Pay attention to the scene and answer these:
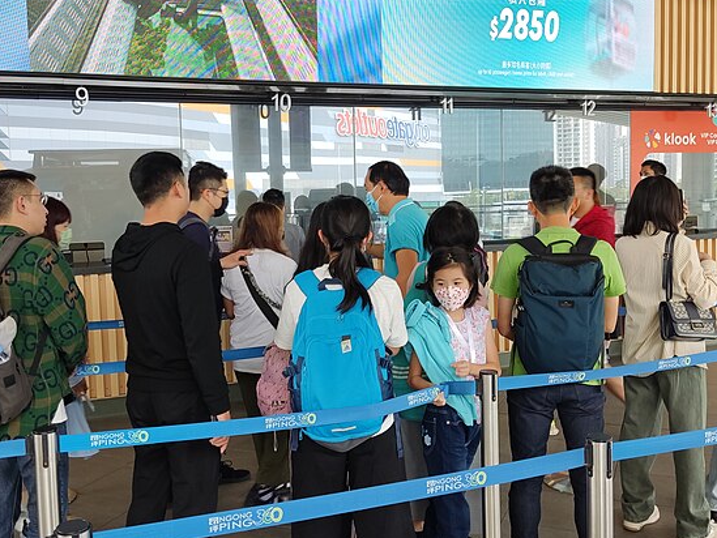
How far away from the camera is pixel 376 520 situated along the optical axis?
9.33 feet

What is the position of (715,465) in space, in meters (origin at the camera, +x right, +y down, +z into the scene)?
(1.71, 0.94, 3.98)

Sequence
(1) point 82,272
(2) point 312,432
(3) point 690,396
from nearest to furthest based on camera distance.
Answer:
(2) point 312,432, (3) point 690,396, (1) point 82,272

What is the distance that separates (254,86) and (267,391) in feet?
10.4

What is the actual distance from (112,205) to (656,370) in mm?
4222

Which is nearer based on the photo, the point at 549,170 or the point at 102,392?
the point at 549,170

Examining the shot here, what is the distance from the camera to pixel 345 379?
2739 mm

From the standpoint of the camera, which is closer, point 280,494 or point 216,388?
point 216,388

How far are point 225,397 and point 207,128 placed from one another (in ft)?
12.7

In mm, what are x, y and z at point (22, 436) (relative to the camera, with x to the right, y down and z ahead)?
(-1170, 584, 2842)

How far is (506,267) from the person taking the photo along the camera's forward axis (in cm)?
325

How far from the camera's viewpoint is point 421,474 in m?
3.47

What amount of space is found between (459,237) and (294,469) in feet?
3.70

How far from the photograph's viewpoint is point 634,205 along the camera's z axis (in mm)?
3716

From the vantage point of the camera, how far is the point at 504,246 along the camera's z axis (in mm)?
7359

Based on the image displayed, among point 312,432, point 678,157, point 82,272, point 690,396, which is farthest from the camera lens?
point 678,157

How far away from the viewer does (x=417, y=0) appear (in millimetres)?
6244

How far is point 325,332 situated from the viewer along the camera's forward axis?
8.88 feet

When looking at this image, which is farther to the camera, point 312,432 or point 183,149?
point 183,149

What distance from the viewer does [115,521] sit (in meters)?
4.16

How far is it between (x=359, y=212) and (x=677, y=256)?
1.62 meters

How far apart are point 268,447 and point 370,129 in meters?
3.36

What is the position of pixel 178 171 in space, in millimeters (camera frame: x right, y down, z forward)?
(-648, -350, 2914)
